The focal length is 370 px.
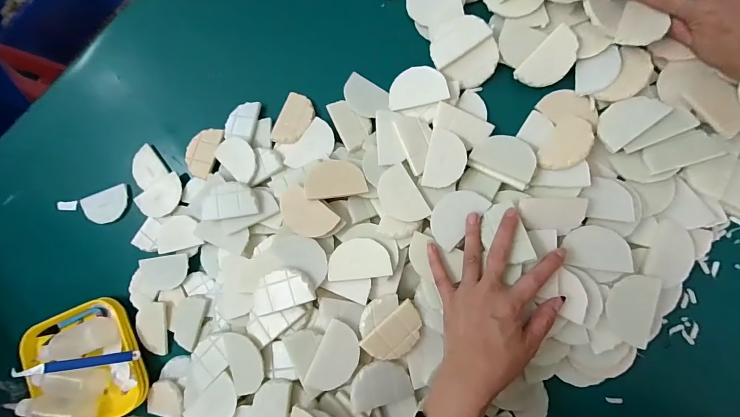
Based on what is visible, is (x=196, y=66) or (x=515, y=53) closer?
(x=515, y=53)

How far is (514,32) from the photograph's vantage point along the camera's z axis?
410 mm

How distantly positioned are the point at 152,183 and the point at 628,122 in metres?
0.565

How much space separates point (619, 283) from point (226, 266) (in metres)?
0.426

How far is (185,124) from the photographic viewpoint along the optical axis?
515mm

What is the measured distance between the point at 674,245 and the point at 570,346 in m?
0.149

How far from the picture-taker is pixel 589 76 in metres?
0.406

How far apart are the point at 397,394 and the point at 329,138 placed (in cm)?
29.9

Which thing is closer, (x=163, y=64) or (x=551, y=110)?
(x=551, y=110)

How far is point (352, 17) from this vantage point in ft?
1.557

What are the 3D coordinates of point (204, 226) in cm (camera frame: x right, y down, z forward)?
(-20.0, 2.2, 44.8)

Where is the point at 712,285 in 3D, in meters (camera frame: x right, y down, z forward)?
(0.359, 0.081, 0.390)

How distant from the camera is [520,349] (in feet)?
1.068

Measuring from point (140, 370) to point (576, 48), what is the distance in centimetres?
63.8

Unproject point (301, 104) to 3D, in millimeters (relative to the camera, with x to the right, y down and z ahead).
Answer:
(-84, -128, 459)

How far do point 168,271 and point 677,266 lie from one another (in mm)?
579

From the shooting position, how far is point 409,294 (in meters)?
0.416

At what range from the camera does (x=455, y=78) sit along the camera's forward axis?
1.425ft

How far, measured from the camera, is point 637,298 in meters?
0.366

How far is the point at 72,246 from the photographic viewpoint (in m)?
0.559

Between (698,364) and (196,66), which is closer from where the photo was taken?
(698,364)
